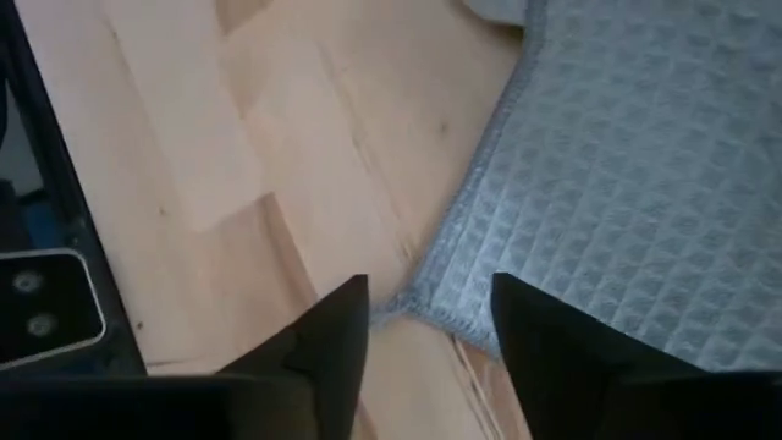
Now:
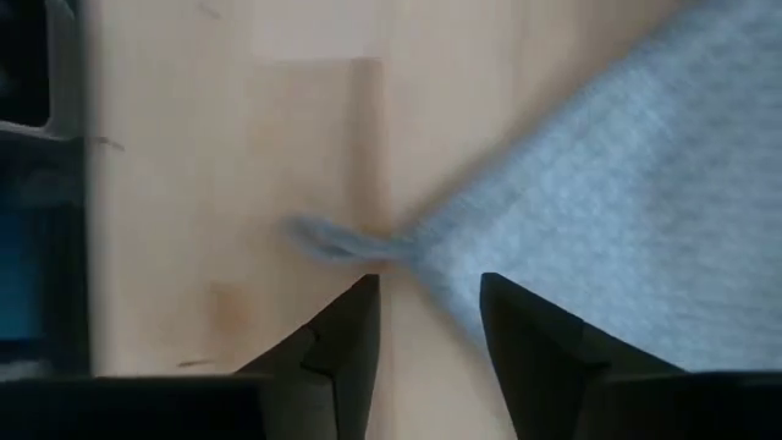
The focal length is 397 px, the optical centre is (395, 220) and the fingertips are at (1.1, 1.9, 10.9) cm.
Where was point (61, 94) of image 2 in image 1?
[105, 309]
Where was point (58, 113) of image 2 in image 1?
[107, 322]
